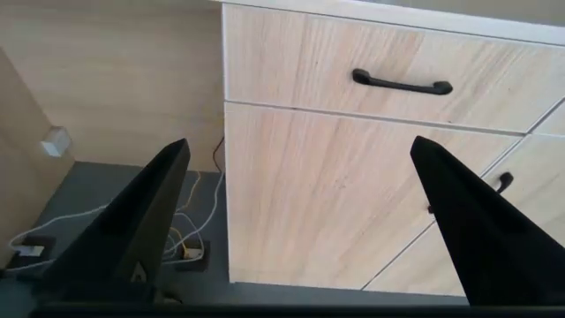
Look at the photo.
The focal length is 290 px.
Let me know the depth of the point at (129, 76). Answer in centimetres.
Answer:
roughly 97.0 centimetres
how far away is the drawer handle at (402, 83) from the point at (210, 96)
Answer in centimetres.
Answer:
roughly 78.5 centimetres
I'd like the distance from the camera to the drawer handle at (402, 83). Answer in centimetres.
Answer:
roughly 38.4 centimetres
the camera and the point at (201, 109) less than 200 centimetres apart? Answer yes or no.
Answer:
yes
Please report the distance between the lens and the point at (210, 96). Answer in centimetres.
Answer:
roughly 103.9 centimetres
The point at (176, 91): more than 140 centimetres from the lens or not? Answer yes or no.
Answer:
no
